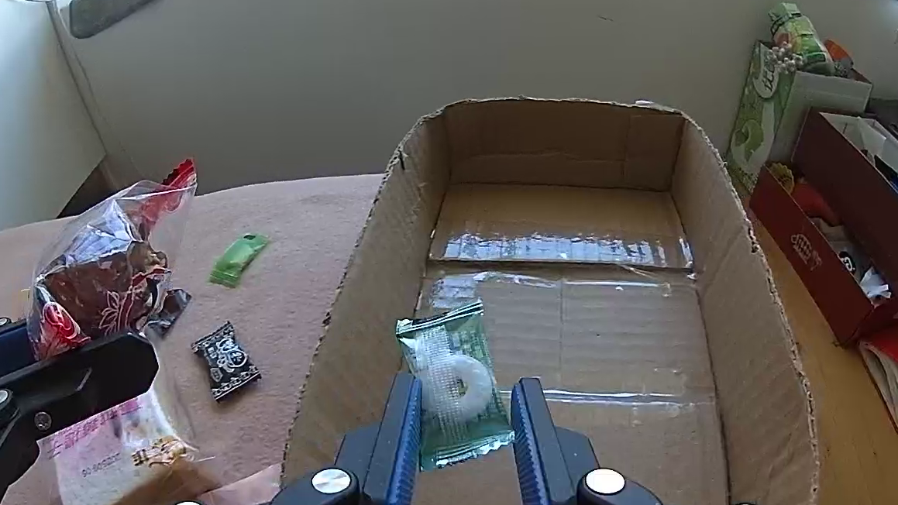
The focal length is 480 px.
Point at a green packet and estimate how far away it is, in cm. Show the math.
Position in the image: (447, 348)
Edge pixels: (435, 317), (468, 459)
Size in the image = sqrt((468 - 435)**2 + (459 - 317)**2) = 146 px
Real size ~ 3.9 cm
Distance = focal length * real size / size in the image = 480 * 3.9 / 146 = 12.8 cm
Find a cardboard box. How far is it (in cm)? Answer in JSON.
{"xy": [597, 226], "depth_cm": 28.4}
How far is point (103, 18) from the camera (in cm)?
54.1
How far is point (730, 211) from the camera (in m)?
0.207
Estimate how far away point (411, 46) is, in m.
0.635
